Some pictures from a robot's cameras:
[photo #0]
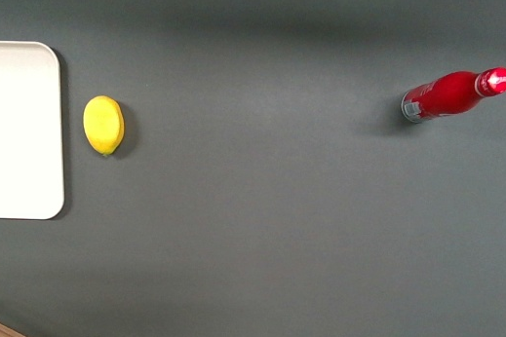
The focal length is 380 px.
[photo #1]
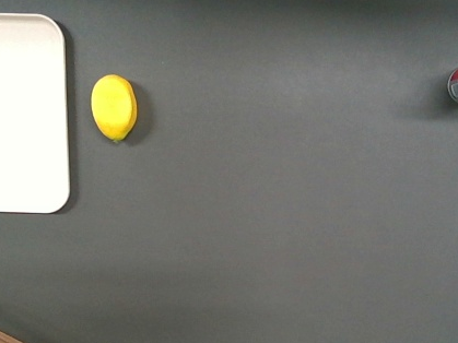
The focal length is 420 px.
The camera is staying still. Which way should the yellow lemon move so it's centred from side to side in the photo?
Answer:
right
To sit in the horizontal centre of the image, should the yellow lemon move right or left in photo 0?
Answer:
right
